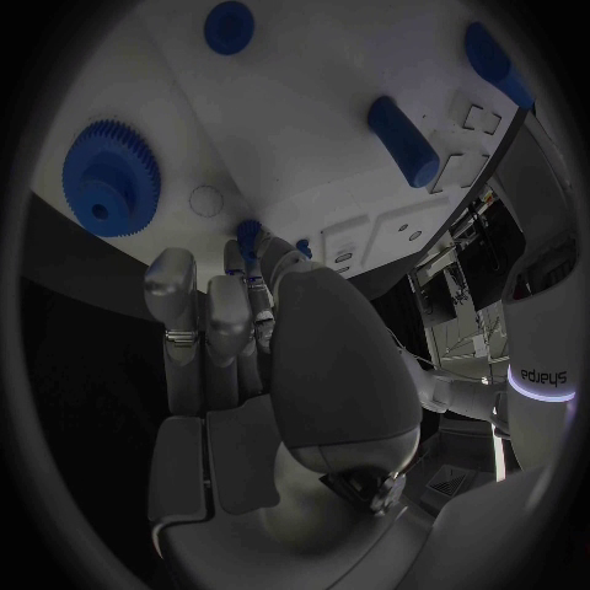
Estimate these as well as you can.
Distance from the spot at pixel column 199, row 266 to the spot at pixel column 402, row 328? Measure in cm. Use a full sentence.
The real-world distance between the spot at pixel column 402, row 328 and the spot at pixel column 199, row 266 is approximately 147.8 centimeters.

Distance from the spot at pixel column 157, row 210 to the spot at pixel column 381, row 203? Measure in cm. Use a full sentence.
The real-world distance between the spot at pixel column 381, row 203 and the spot at pixel column 157, row 210 is approximately 19.0 centimeters.

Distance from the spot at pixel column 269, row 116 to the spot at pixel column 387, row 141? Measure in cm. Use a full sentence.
The real-world distance between the spot at pixel column 387, row 141 and the spot at pixel column 269, row 116 is approximately 5.2 centimeters.

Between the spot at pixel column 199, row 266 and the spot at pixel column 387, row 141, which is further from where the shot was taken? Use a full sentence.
Of the spot at pixel column 387, row 141 and the spot at pixel column 199, row 266, the one with the larger depth is the spot at pixel column 199, row 266.

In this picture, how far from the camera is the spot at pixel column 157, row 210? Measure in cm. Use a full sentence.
Seen from the camera, the spot at pixel column 157, row 210 lies at a depth of 8.3 centimeters.

